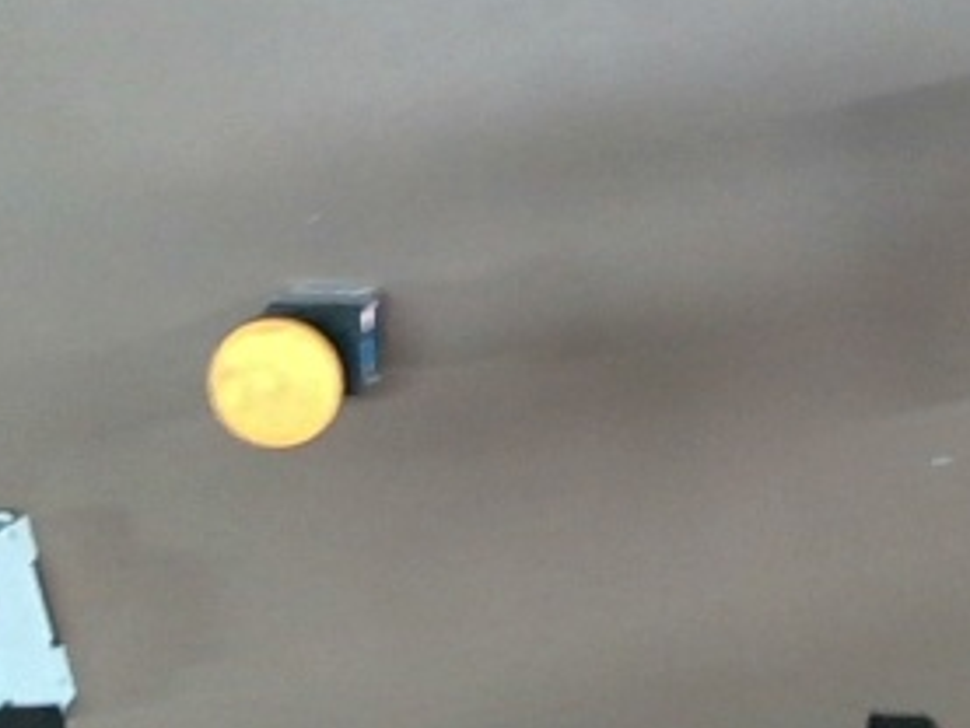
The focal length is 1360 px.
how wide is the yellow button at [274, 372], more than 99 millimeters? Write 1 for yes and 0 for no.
0
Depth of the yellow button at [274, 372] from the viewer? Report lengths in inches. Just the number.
15.9
